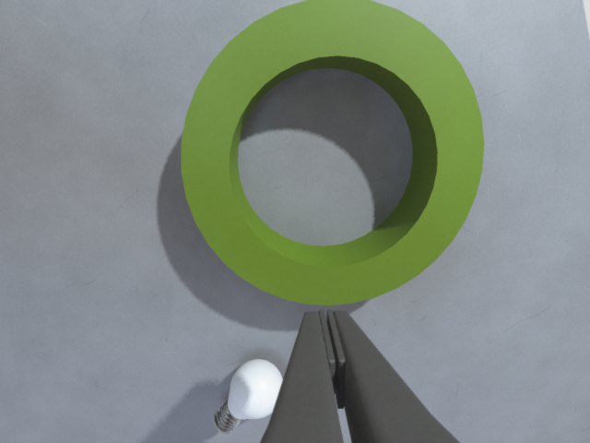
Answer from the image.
The bulb at pixel (249,394) is at a depth of 6 inches.
In the real scene, the surface at (146,194) and the bulb at pixel (249,394) are separated by 4 inches, point to point.
The surface at (146,194) lies at roughly 6 inches from the camera.
The camera is separated from the surface at (571,399) by 7 inches.
